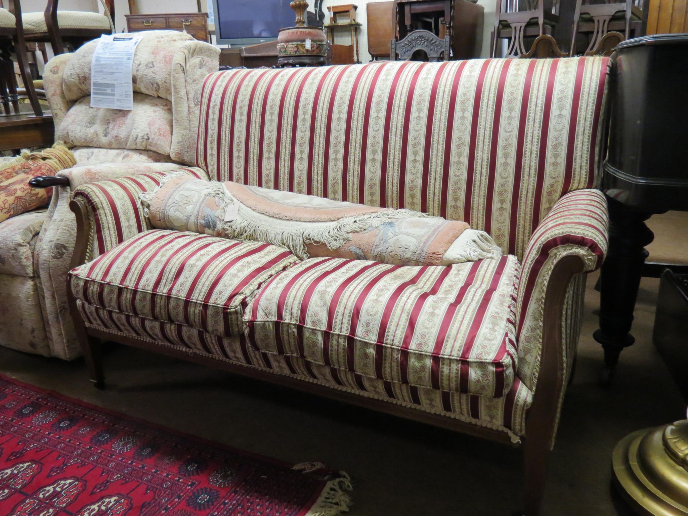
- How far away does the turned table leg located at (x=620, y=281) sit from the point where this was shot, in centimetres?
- Roughly 219.9 centimetres.
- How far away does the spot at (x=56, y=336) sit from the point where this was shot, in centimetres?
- Roughly 245.8 centimetres.
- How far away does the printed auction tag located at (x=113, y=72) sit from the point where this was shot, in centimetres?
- Roughly 284.8 centimetres.
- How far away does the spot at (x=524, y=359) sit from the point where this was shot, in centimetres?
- Roughly 171.1 centimetres.
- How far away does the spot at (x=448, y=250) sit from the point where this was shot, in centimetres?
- Roughly 204.3 centimetres.
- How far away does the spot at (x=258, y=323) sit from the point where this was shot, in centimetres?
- Roughly 187.3 centimetres.
